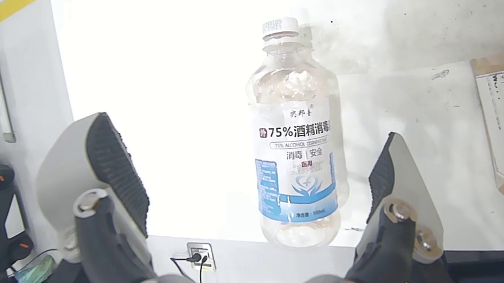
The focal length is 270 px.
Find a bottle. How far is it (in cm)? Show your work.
Location: (293, 95)
Opposite edges: (285, 17), (308, 247)
Apparent span = √((308 - 285)² + (247 - 17)²) = 231 px
Actual span ≈ 17.3 cm
Distance from the camera = focal length × actual span / apparent span = 270 × 17.3 / 231 = 20.2 cm
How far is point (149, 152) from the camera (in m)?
0.321
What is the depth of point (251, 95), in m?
0.210
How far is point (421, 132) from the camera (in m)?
0.215
